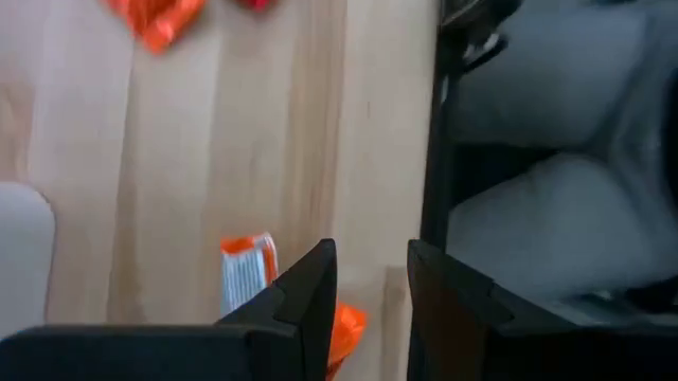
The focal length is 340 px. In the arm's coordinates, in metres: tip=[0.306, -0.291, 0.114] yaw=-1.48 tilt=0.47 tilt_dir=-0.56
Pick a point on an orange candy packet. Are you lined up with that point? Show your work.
Orange candy packet: pixel (156, 17)
Spot straight below the gripper: (305, 226)
Gap right in the picture ≈ -0.086 m
Gap up in the picture ≈ 0.116 m
Picture right, in the arm's axes = (cos(yaw), sin(yaw)) = (cos(-1.48), sin(-1.48)) = (0.091, -0.996)
Picture up, in the arm's axes = (-sin(yaw), cos(yaw)) = (0.996, 0.091)
Move = gap right × picture right + gap up × picture up = -0.086 × (0.091, -0.996) + 0.116 × (0.996, 0.091) = (0.108, 0.096) m
Target = tip + move = (0.306, -0.291) + (0.108, 0.096) = (0.414, -0.195) m
Length of the move = √(0.108² + 0.096²) = 0.144 m
Lined up (within 0.02 m)? 0.144 ≥ 0.02, so no
